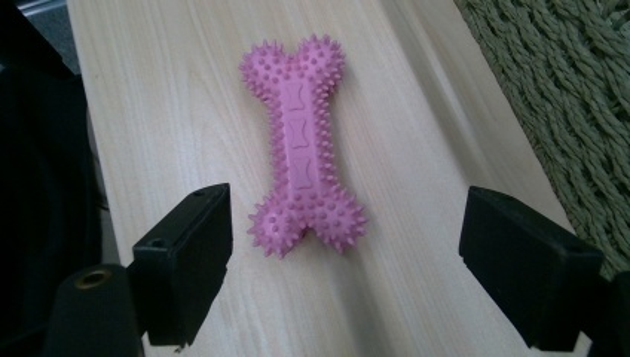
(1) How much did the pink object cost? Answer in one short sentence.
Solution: I can't tell its price from the photo.
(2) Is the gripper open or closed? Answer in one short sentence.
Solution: The gripper is open.
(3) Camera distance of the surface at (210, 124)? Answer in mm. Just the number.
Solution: 198
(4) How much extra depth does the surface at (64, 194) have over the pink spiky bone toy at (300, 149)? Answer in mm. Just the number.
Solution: 92
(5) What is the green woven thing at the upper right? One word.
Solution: Fabric
